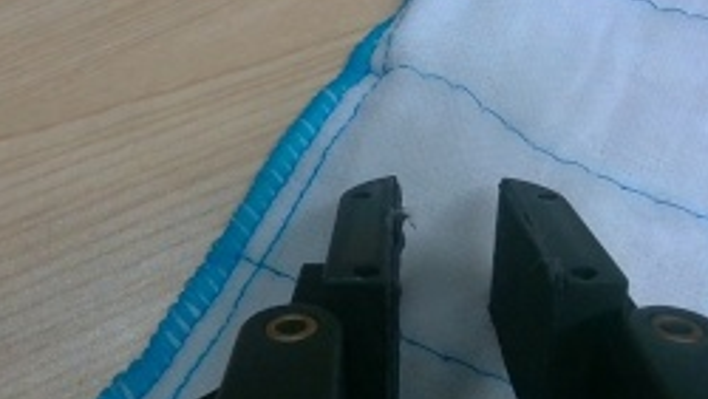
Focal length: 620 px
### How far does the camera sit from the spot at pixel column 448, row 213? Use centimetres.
Roughly 10.3 centimetres from the viewpoint.

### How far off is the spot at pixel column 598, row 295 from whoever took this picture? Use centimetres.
Somewhere near 7.1 centimetres.

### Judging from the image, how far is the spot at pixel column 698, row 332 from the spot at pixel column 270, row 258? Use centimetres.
I'd say 7.1 centimetres.

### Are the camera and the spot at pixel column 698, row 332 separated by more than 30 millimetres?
Yes.

